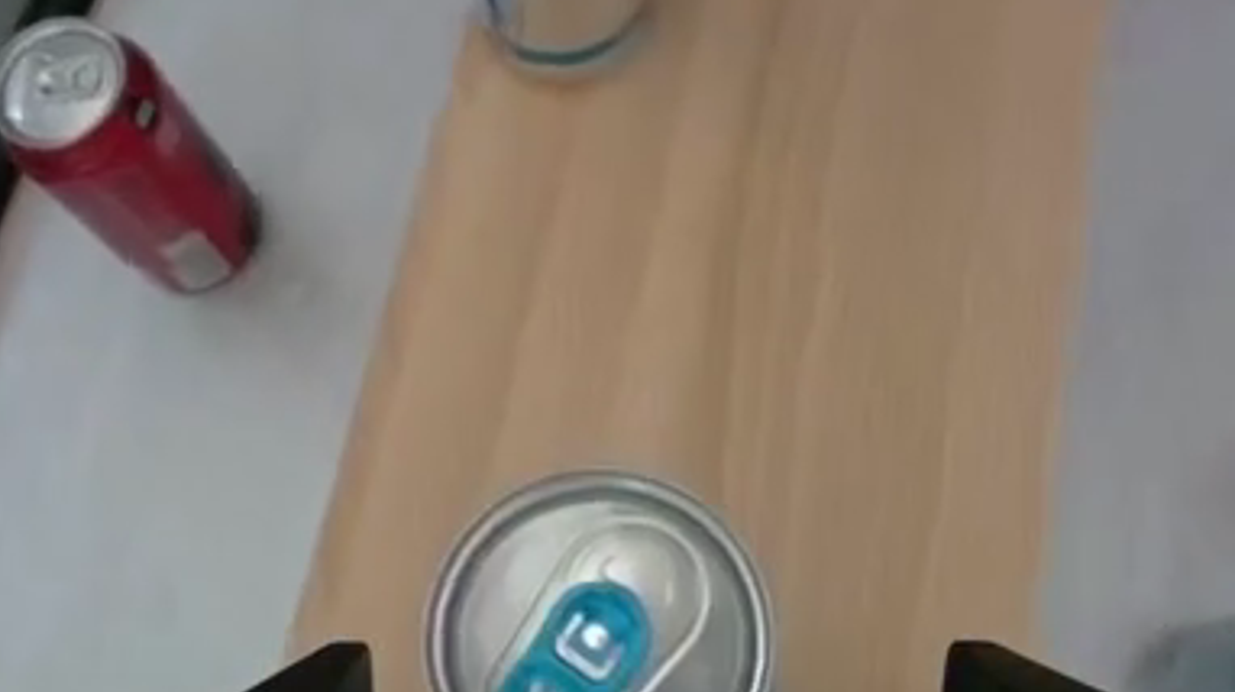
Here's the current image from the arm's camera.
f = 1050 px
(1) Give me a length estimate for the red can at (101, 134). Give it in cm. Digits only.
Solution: 12.2
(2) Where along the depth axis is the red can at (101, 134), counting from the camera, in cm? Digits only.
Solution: 37.5
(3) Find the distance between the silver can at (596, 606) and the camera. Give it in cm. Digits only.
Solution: 15.3
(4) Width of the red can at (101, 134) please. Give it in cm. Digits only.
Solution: 5.9
